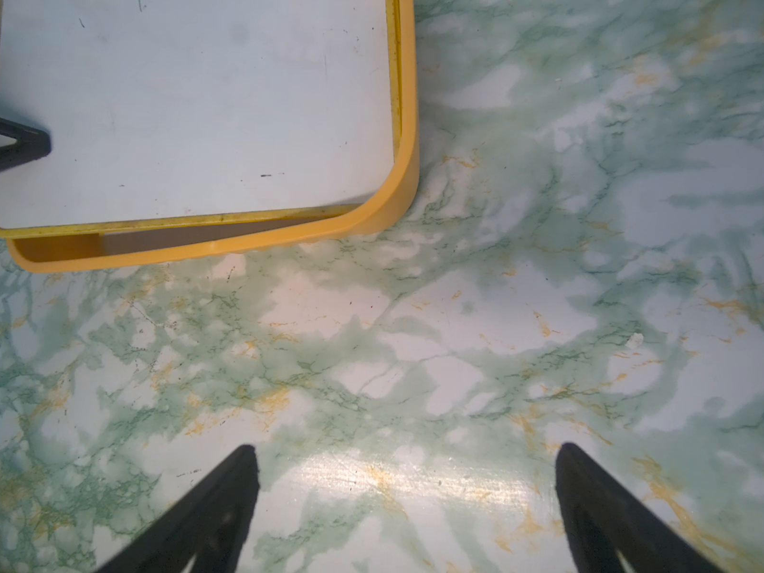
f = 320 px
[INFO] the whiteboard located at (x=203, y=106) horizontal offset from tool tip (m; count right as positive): -0.117
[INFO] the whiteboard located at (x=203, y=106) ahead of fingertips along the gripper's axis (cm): 15.2
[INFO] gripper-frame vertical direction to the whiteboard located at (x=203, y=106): up
